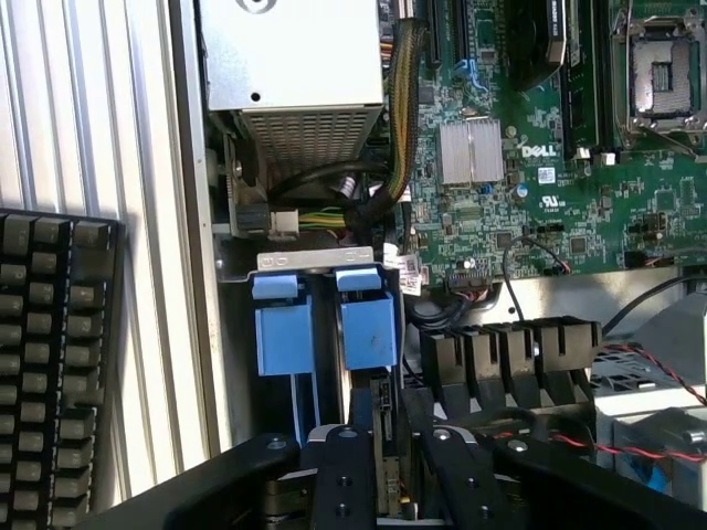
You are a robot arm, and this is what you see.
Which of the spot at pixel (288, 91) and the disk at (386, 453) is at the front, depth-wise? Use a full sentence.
Between the spot at pixel (288, 91) and the disk at (386, 453), the lens is nearest to the spot at pixel (288, 91).

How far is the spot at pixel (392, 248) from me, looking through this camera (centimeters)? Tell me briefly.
The spot at pixel (392, 248) is at a depth of 25.2cm.

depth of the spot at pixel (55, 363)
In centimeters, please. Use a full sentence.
The range from the camera to the spot at pixel (55, 363) is 28.2cm.

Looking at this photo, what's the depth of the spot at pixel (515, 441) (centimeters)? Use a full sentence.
From where the picture was taken, the spot at pixel (515, 441) is about 10.3cm away.

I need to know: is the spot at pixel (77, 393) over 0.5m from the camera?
No

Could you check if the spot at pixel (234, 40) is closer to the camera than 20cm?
Yes

